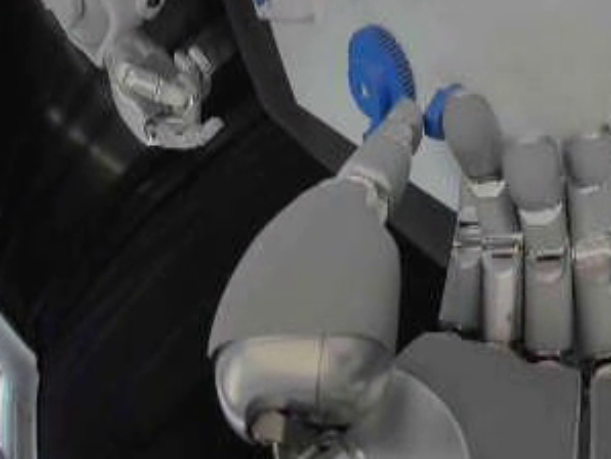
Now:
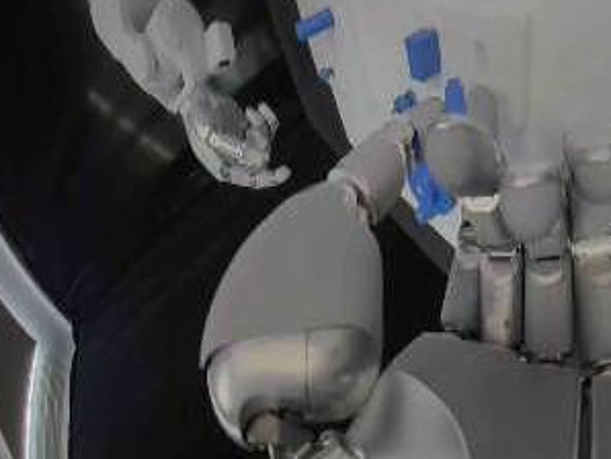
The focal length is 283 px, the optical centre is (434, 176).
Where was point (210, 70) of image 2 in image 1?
[138, 10]
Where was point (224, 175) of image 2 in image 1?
[149, 135]
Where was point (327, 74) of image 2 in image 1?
out of view
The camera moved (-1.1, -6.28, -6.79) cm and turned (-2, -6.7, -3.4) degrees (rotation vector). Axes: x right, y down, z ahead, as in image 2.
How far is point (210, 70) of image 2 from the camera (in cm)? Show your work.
Match in image 1: (138, 10)
Lens distortion: too large to triangulate
Depth ≈ 28.5 cm
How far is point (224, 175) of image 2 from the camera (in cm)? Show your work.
Match in image 1: (149, 135)
Lens distortion: too large to triangulate
Depth ≈ 32.1 cm
